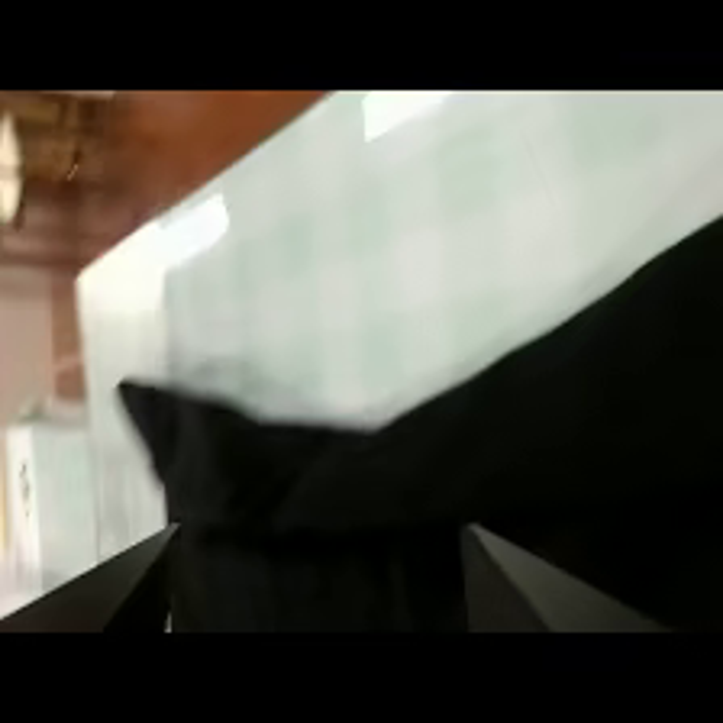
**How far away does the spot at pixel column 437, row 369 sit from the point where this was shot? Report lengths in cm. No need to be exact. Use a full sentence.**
The spot at pixel column 437, row 369 sits 36cm from the camera.

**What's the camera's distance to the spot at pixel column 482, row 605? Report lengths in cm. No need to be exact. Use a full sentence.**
Judging by eye, the spot at pixel column 482, row 605 is 18cm from the camera.

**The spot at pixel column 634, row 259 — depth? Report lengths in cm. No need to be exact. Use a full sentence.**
Judging by eye, the spot at pixel column 634, row 259 is 27cm from the camera.

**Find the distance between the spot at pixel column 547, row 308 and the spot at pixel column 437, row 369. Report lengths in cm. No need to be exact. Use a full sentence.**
The spot at pixel column 437, row 369 lies at a distance from the spot at pixel column 547, row 308 of about 7cm.

